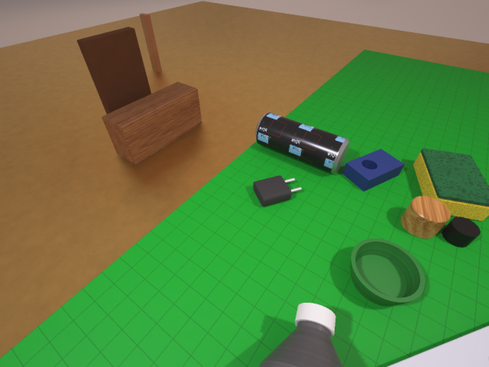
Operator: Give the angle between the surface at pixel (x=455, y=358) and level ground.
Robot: 0 deg.
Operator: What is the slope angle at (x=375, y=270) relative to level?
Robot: 0 deg.
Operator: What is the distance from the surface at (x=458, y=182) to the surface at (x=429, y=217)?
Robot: 8.6 cm.
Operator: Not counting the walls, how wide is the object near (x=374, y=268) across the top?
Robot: 5.8 cm.
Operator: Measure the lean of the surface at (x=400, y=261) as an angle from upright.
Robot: 14 deg.
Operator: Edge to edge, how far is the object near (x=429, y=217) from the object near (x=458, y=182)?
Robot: 1.1 cm.
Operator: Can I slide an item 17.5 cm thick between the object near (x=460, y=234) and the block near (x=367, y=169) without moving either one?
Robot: No.
